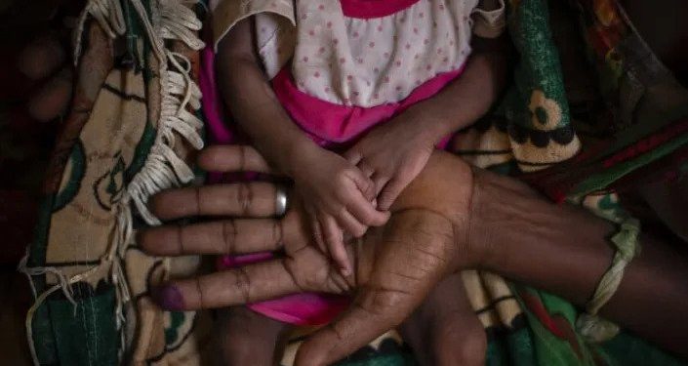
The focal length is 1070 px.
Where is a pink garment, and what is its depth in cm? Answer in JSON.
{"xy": [325, 134], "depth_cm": 57.9}
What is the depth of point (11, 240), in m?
0.618
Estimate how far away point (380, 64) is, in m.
0.582
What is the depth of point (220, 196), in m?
0.570
